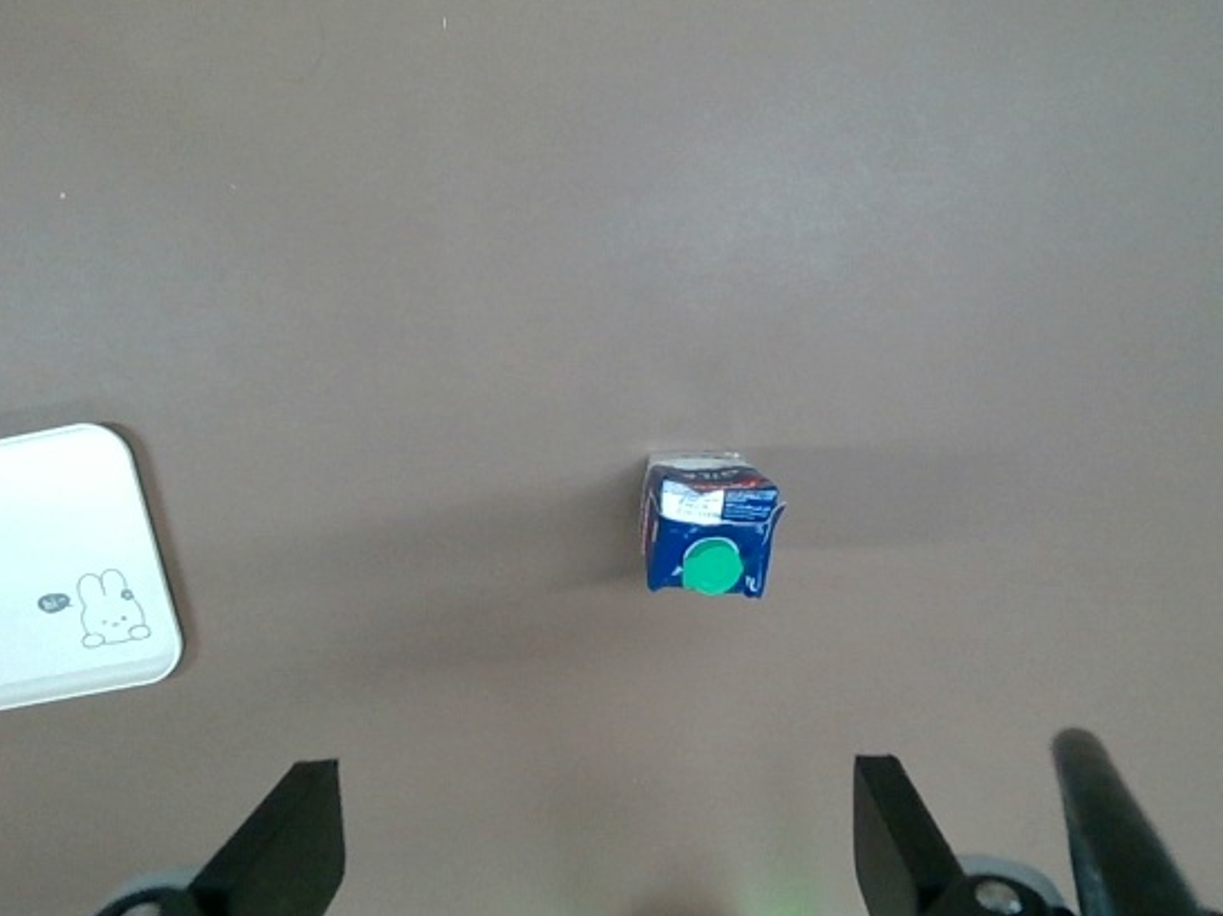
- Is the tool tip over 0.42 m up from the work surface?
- Yep.
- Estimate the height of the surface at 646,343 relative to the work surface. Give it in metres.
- 0.000 m.
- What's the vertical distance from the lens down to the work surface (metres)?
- 0.675 m.
